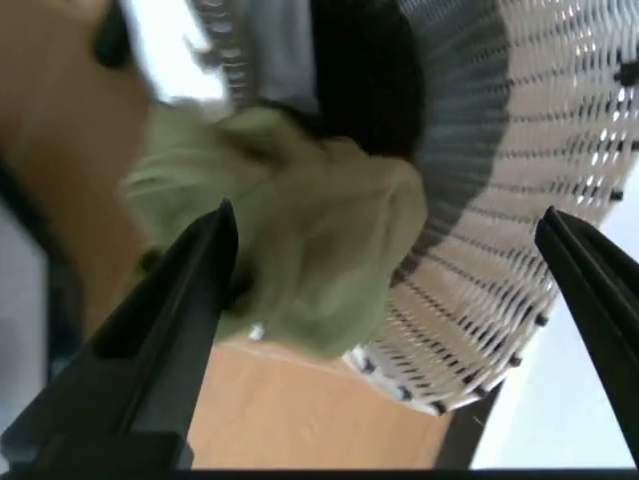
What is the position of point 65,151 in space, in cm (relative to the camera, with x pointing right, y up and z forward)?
(-30.7, 10.8, 54.9)

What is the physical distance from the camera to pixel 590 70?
331mm

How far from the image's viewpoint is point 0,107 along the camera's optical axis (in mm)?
523

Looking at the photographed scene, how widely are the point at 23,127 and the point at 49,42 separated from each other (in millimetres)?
103

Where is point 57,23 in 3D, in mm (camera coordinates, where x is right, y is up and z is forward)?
(-299, 248, 518)

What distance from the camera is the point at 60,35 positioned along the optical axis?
1.709ft

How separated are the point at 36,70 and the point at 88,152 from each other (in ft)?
0.337

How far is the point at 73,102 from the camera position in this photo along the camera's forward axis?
0.538 m

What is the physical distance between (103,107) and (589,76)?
20.80 inches

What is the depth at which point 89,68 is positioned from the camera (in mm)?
534

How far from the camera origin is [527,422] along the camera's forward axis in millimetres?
640

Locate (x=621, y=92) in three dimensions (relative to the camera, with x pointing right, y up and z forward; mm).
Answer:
(229, 112, 307)

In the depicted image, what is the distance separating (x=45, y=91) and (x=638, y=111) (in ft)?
1.983

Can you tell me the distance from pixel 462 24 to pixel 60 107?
46.9cm

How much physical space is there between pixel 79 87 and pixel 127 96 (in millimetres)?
51

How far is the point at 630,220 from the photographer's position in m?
0.617

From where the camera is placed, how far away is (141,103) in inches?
21.98

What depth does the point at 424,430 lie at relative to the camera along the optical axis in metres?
0.798
